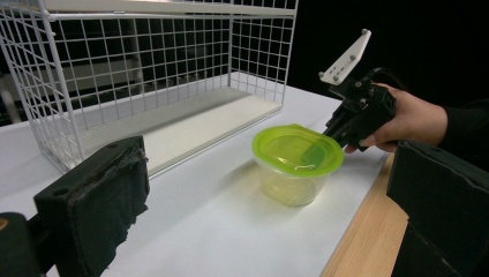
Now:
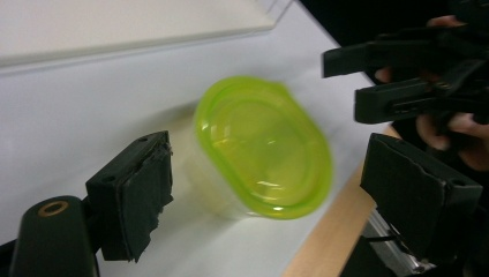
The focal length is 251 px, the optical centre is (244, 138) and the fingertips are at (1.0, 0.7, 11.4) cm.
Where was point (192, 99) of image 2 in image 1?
[249, 158]
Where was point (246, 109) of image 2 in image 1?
[278, 141]
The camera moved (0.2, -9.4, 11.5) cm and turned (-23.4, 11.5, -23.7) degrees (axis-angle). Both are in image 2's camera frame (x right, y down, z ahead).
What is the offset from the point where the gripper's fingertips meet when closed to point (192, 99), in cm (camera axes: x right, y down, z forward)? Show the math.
In image 1: (249, 158)
Lens distortion: small
With the camera's turn undone = (249, 158) rotated by (23.4, -11.5, 23.7) degrees = (211, 44)
Parallax in y = 44 - 99 = -55 px
Pixels from centre = 44 - 138 = -94 px
Depth = (focal length · move down - pixels from centre · move ahead) / parallax = (251 · (-9.4) - (-94) · 11.5) / (-55) = (-2359.4 - (-1081)) / (-55) = -1278.4 / (-55) = 23.2 cm
Right of the camera = (x - centre x) · depth / focal length = (192 - 244) · 23.2 / 251 = -4.8 cm
Down from the camera = (y - centre y) · depth / focal length = (99 - 138) · 23.2 / 251 = -3.6 cm
Offset = (right, down, depth) - fingertips = (-4.8, -3.6, 23.2) - (1.0, 0.7, 11.4) = (-5.8, -4.3, 11.8) cm
Between the fingers? no
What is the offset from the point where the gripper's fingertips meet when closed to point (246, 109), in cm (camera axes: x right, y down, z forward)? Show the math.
In image 1: (278, 141)
Lens distortion: small
With the camera's turn undone = (278, 141) rotated by (23.4, -11.5, 23.7) degrees = (247, 40)
Parallax in y = 40 - 109 = -69 px
Pixels from centre = 40 - 138 = -98 px
Depth = (focal length · move down - pixels from centre · move ahead) / parallax = (251 · (-9.4) - (-98) · 11.5) / (-69) = (-2359.4 - (-1127)) / (-69) = -1232.4 / (-69) = 17.9 cm
Right of the camera = (x - centre x) · depth / focal length = (246 - 244) · 17.9 / 251 = 0.1 cm
Down from the camera = (y - centre y) · depth / focal length = (109 - 138) · 17.9 / 251 = -2.1 cm
Offset = (right, down, depth) - fingertips = (0.1, -2.1, 17.9) - (1.0, 0.7, 11.4) = (-0.9, -2.8, 6.5) cm
Between the fingers? no
